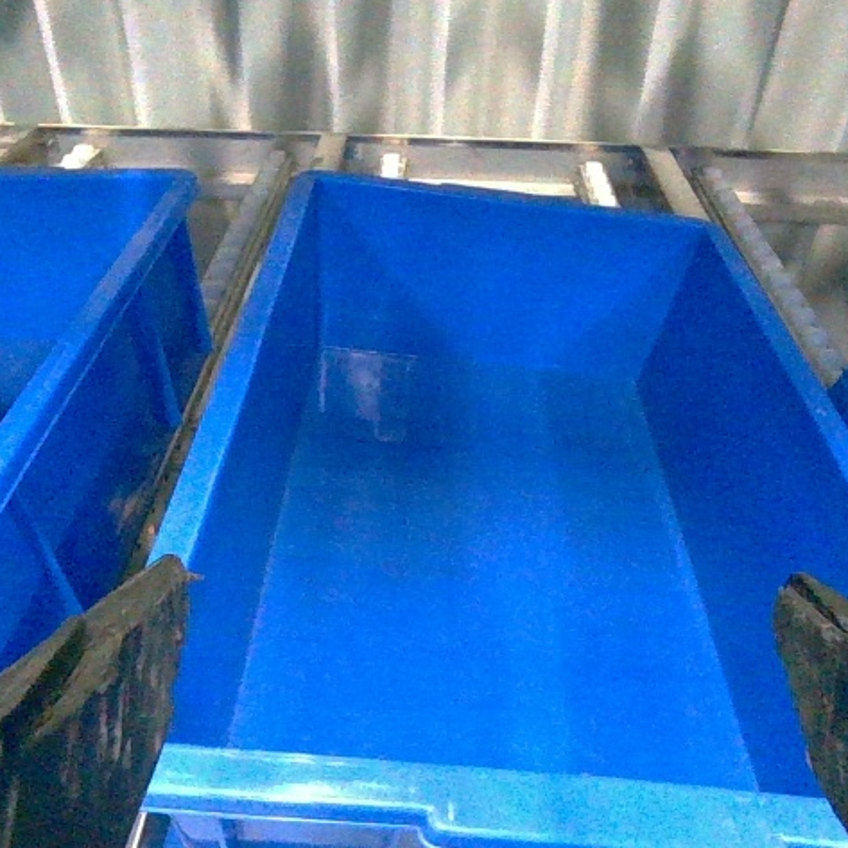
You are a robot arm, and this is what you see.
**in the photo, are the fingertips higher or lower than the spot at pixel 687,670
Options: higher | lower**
higher

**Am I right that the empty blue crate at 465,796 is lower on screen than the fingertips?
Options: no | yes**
yes

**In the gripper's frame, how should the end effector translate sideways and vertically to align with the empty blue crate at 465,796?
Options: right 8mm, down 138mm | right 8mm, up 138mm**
right 8mm, down 138mm

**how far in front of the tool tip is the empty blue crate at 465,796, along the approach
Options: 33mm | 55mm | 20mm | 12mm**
55mm

